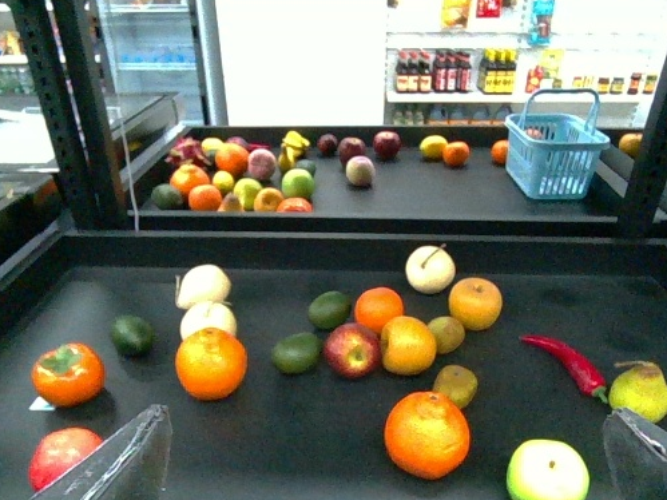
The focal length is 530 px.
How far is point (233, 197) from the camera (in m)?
1.226
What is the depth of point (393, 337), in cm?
75.2
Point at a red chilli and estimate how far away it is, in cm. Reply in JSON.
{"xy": [584, 373], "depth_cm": 72.6}
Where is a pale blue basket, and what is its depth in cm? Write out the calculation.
Position in the image: (551, 166)
Edges: (509, 144), (608, 144)
Size in pixels = 608 - 509 = 99 px
Actual size ≈ 25.0 cm
Depth = focal length × actual size / size in pixels = 530 × 25.0 / 99 = 133.8 cm
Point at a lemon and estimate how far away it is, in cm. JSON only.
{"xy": [433, 146], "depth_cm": 159.1}
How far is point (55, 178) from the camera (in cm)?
106.1
